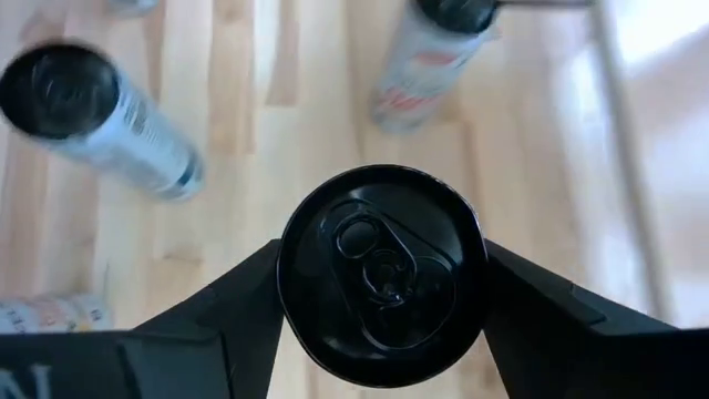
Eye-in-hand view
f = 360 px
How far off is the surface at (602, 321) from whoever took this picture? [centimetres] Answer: approx. 6.1 centimetres
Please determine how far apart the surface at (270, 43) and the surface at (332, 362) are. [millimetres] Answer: approx. 348 millimetres
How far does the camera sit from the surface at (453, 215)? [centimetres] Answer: approx. 9.3 centimetres
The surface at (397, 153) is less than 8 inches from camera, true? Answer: no
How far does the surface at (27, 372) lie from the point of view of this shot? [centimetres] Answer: approx. 3.4 centimetres
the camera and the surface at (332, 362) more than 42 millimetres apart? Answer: yes
